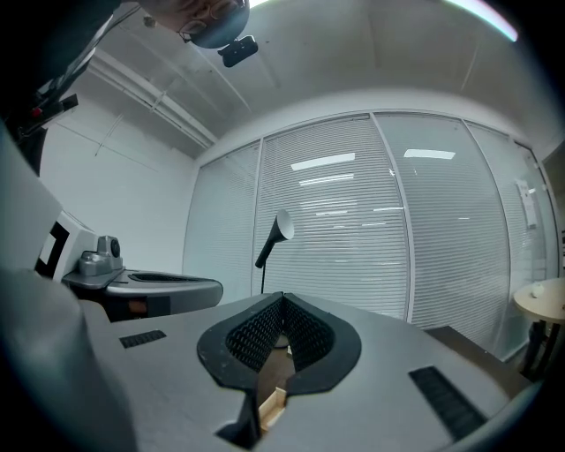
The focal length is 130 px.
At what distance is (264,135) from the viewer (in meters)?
1.22

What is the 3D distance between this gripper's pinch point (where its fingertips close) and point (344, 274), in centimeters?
76.2

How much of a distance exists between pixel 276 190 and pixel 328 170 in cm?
42.7

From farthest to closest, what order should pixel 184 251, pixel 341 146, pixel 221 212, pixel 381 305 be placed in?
pixel 184 251
pixel 221 212
pixel 341 146
pixel 381 305

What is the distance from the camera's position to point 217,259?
113.2 centimetres

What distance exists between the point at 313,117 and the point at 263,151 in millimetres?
590

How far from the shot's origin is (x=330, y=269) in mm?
770

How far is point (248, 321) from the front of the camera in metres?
0.06

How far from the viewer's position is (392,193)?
707 millimetres

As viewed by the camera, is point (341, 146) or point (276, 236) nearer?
point (276, 236)

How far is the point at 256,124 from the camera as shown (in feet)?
4.44

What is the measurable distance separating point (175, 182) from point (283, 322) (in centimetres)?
209.9

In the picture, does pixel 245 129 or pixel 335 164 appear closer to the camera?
pixel 335 164

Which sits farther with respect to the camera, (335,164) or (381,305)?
(335,164)

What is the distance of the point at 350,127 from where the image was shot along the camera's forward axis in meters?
0.92

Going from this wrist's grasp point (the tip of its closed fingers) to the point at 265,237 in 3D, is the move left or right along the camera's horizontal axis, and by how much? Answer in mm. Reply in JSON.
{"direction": "left", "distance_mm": 132}

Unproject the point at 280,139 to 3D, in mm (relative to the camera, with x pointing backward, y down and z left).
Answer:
(-1168, -853, 34)

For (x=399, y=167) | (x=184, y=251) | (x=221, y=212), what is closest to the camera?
(x=399, y=167)

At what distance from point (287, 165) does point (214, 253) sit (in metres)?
1.04

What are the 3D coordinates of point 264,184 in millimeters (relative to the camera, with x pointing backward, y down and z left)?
(-1110, -371, 167)

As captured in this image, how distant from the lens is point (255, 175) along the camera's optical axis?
1.17 metres

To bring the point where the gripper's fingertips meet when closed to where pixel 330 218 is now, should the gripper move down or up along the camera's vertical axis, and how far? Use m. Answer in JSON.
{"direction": "up", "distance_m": 0.109}

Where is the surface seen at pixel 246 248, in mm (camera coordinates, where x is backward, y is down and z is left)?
(-1030, 170, 294)

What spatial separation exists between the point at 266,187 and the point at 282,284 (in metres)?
0.77

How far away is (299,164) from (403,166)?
77.4 centimetres

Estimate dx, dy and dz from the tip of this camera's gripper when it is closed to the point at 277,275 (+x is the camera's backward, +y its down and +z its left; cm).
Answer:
(-78.3, 28.4, 3.5)

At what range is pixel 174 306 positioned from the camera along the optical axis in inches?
3.26
